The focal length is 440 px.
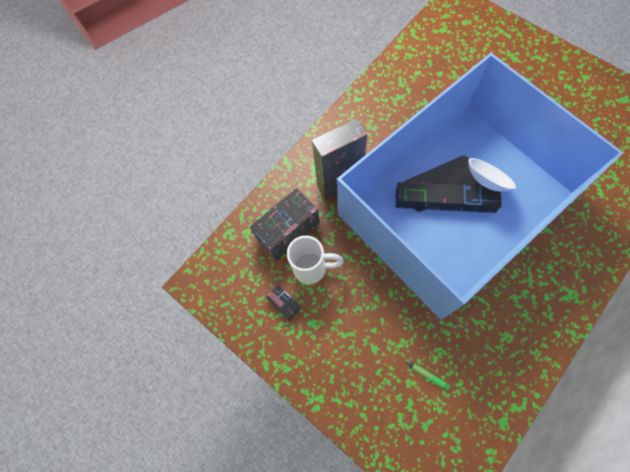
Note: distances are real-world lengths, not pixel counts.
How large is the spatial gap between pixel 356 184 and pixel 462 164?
0.257 meters

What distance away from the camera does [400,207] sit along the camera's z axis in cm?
92.7

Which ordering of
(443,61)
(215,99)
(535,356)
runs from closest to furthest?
1. (535,356)
2. (443,61)
3. (215,99)

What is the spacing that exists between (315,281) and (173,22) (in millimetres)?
1694

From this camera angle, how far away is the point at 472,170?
2.796 feet

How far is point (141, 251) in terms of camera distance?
5.397 ft

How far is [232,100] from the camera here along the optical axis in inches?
72.72

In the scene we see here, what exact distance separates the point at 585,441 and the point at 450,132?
699 mm

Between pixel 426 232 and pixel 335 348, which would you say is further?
pixel 426 232

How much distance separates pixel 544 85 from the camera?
1012 mm

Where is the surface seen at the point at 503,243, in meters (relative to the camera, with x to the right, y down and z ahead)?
(0.385, 0.015, 0.890)

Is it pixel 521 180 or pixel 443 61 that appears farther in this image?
pixel 443 61

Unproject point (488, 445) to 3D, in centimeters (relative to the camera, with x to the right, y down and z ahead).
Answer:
(30.8, 37.3, 77.3)

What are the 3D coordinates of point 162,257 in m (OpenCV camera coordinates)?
(-0.570, 0.079, 1.632)

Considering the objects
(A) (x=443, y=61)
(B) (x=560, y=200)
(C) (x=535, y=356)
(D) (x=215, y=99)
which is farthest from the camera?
(D) (x=215, y=99)

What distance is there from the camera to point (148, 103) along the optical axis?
1867mm

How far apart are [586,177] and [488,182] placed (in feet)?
0.668

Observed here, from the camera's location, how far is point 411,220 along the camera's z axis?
0.918 m

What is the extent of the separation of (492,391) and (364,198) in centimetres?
45.1

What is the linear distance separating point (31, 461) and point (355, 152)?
1472 millimetres

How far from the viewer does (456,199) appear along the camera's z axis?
886 mm

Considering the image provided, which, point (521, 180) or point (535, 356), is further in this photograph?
point (521, 180)

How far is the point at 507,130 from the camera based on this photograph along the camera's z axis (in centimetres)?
94.6
